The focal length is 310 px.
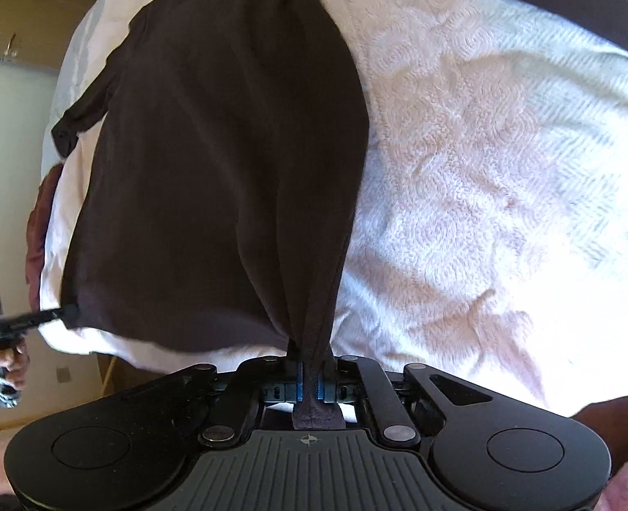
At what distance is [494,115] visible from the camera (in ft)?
0.54

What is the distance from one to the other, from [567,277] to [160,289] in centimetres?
31.9

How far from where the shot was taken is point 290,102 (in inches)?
7.85

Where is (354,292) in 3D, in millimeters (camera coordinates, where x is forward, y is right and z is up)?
(201, 27, -25)

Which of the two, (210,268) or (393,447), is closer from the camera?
(393,447)

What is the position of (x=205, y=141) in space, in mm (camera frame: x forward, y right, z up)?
(243, -94, 99)

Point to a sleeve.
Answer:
[68, 131]

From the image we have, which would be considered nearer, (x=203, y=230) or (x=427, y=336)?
(x=427, y=336)

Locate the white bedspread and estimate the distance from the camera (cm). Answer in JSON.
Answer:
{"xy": [494, 190], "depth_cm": 16.5}

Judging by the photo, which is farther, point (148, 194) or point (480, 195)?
point (148, 194)

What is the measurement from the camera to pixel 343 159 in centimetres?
18.0

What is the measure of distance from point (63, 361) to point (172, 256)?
1.56 metres

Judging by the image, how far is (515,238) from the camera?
156mm

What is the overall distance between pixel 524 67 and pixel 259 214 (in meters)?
0.22

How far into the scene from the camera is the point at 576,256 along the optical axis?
0.14 metres

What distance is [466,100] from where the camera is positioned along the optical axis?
0.17m

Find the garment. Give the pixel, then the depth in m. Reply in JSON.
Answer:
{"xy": [226, 170], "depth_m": 0.223}

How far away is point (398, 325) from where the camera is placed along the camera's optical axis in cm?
18.7

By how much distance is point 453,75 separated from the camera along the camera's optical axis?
0.572ft

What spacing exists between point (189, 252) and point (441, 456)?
24.2cm
